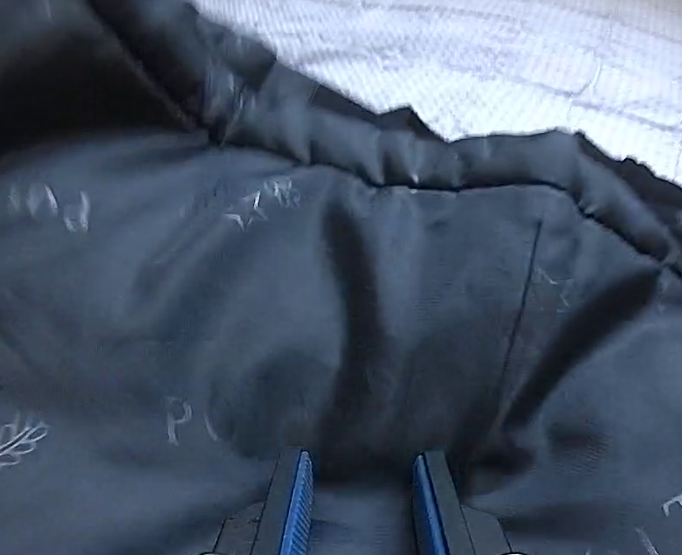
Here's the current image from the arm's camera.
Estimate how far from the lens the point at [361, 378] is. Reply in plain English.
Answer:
The point at [361, 378] is at a depth of 13 cm.
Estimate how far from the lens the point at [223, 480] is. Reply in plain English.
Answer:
The point at [223, 480] is at a depth of 12 cm.
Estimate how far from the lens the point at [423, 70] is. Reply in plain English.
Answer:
The point at [423, 70] is at a depth of 37 cm.
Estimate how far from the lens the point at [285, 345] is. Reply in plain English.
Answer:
The point at [285, 345] is at a depth of 14 cm.
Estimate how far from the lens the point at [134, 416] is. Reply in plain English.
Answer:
The point at [134, 416] is at a depth of 13 cm.
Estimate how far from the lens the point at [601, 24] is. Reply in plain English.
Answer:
The point at [601, 24] is at a depth of 40 cm.
